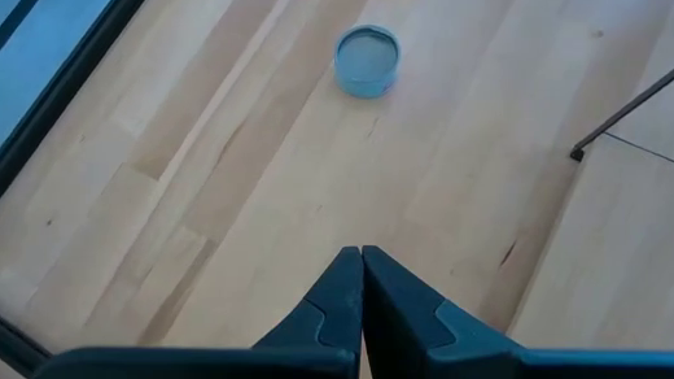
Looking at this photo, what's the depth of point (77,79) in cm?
45.5

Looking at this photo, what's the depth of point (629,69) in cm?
42.7

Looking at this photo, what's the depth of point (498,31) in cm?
44.7

